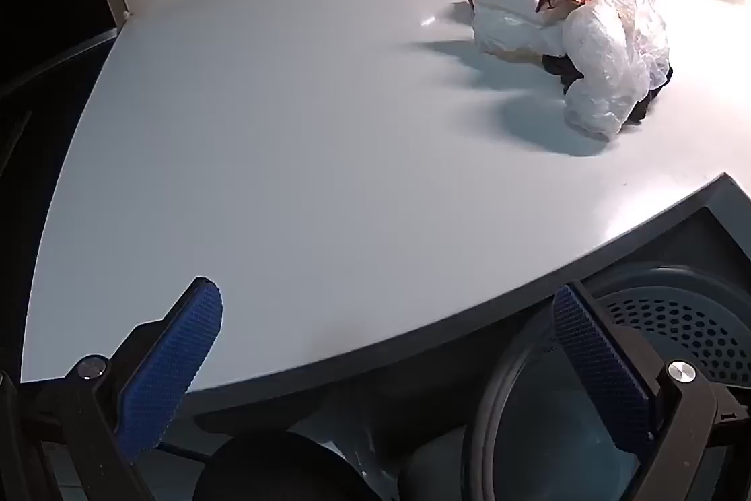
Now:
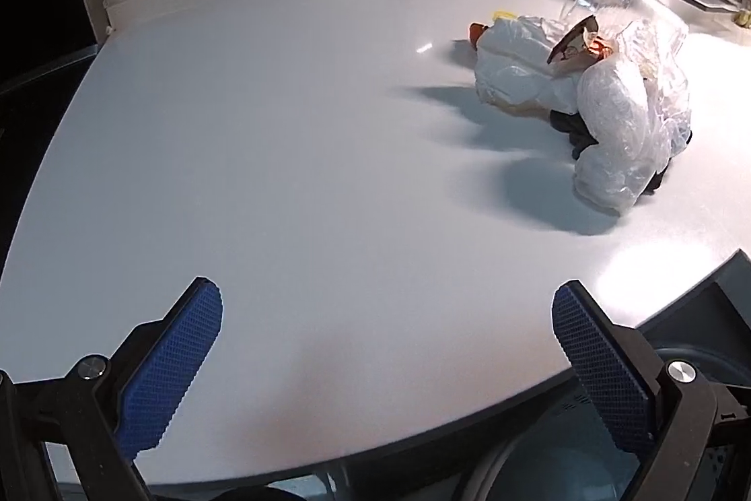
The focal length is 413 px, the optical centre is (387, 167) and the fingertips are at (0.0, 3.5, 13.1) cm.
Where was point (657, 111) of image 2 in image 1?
[635, 47]
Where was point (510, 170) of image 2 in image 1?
[507, 106]
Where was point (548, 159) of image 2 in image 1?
[541, 96]
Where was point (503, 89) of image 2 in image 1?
[499, 38]
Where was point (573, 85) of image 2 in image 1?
[559, 30]
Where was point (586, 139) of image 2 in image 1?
[573, 76]
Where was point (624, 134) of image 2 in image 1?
[604, 65]
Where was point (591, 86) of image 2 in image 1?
[574, 27]
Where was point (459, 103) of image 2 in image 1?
[460, 53]
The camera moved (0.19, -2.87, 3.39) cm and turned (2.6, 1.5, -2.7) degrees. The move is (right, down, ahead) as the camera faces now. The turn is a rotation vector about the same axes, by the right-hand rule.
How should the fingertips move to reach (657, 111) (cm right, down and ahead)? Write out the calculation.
Same point in image 1: (635, 47)
Lens distortion: large, but it has little effect on this depth
Corrected for the turn = (635, 47) rotated by (-2.6, -1.5, 2.7) degrees = (623, 80)
Parallax in x = 623 - 657 = -34 px
Pixels from centre = 623 - 387 = 236 px
Depth = (focal length * move right - pixels from centre * move ahead) / parallax = (413 * 0.19 - 236 * 3.39) / (-34) = (78.47 - 800.04) / (-34) = -721.57 / (-34) = 21.2 cm
Right of the camera ≈ 16.4 cm
Down from the camera ≈ -3.4 cm
From the fingertips = (right, down, depth) - fingertips = (16.4, -3.4, 21.2) - (0.0, 3.5, 13.1) = (16.4, -6.9, 8.1) cm
Would the fingertips close on that exact spot? no
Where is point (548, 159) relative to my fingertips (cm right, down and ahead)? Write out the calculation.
Same point in image 1: (541, 96)
Lens distortion: too large to triangulate
Estimated depth ≈ 26.3 cm
Right of the camera ≈ 10.8 cm
Down from the camera ≈ -0.5 cm
From the fingertips = (right, down, depth) - fingertips = (10.8, -0.5, 26.3) - (0.0, 3.5, 13.1) = (10.8, -4.0, 13.2) cm
Would the fingertips close on that exact spot? no
